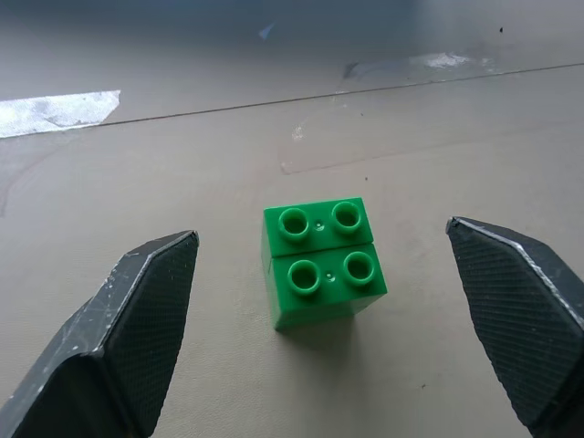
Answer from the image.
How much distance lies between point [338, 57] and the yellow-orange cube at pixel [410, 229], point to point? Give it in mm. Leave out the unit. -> not found
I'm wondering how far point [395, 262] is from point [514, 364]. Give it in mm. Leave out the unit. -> 68
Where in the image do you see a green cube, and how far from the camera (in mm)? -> [321, 263], 104 millimetres
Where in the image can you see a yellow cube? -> not visible
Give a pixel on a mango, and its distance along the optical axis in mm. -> not in frame
